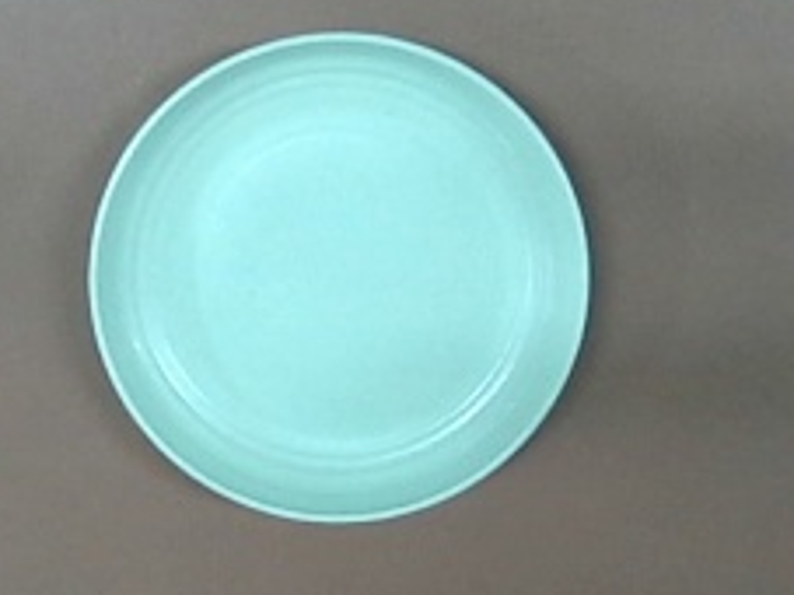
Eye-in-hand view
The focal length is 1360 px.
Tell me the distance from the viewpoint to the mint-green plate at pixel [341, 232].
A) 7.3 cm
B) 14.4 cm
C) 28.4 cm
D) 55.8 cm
D)
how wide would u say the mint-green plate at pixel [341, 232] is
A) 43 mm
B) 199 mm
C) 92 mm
B)
